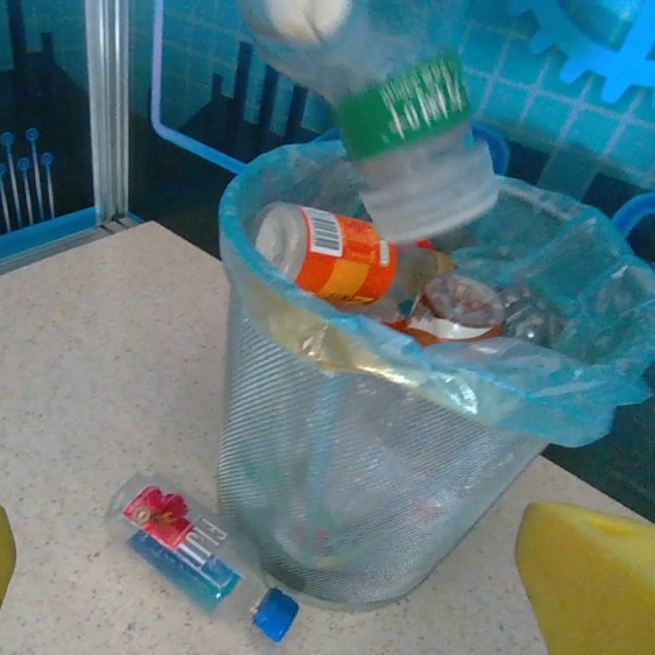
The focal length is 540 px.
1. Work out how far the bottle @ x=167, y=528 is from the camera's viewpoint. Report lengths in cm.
39.6 cm.
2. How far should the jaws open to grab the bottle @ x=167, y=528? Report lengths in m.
0.054 m.
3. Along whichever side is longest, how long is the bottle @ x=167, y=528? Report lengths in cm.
16.5 cm.
